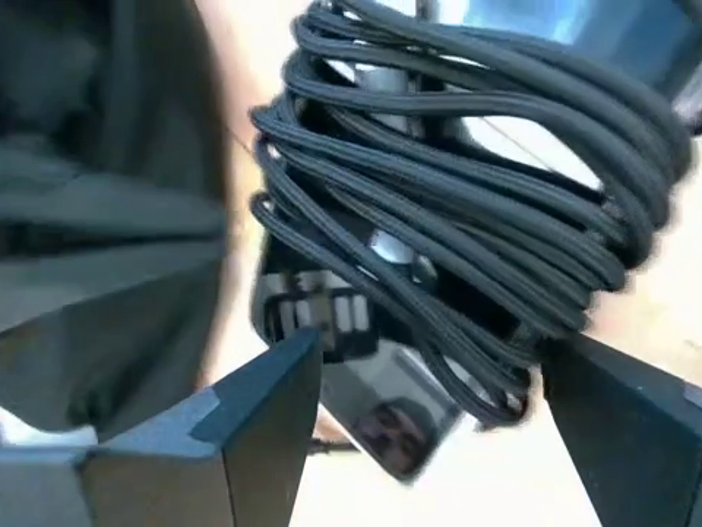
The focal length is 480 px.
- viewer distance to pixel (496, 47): 8 centimetres
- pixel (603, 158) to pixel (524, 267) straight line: 2 centimetres
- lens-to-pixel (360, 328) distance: 10 centimetres
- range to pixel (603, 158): 7 centimetres
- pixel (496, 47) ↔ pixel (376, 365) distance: 7 centimetres
